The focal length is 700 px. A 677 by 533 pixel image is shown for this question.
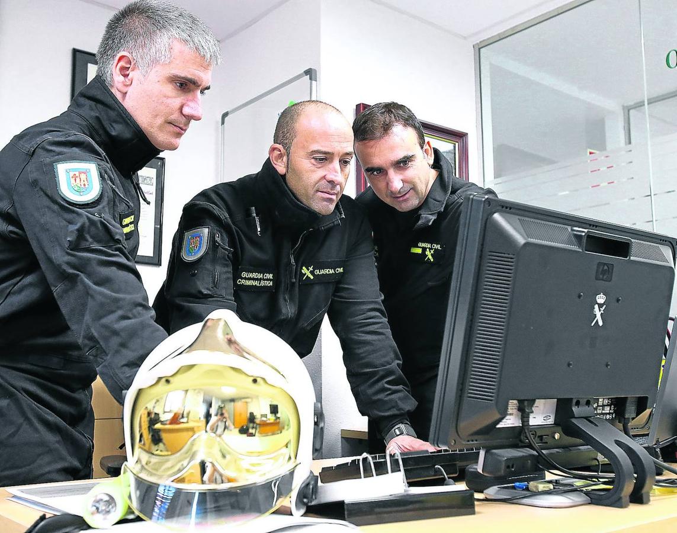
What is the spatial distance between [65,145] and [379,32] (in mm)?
1980

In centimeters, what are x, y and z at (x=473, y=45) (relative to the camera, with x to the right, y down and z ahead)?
(64, -104, 329)

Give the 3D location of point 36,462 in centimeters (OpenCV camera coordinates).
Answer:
(-55, 36, 128)

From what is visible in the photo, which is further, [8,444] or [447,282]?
[447,282]

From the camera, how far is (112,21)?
1.53m

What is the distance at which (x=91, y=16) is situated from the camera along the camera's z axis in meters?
2.86

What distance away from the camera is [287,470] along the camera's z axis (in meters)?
0.77

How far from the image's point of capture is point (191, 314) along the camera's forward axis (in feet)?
5.15

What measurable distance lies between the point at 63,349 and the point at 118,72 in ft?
1.86

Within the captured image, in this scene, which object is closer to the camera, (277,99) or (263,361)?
(263,361)

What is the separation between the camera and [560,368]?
0.98 m

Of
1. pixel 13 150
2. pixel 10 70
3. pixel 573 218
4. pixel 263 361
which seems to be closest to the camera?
pixel 263 361

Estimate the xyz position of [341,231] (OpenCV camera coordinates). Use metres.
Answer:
(0.01, -0.10, 1.90)

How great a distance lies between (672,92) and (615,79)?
0.92ft

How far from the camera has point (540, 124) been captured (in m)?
3.15

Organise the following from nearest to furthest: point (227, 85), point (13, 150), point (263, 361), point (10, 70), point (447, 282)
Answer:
point (263, 361) < point (13, 150) < point (447, 282) < point (10, 70) < point (227, 85)

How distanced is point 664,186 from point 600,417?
6.06ft

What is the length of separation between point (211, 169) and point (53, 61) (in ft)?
2.55

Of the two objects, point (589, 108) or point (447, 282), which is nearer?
point (447, 282)

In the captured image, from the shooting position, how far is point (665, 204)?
103 inches

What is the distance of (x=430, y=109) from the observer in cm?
306

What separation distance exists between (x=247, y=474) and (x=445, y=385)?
31 centimetres

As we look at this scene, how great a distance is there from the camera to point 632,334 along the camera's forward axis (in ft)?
3.52
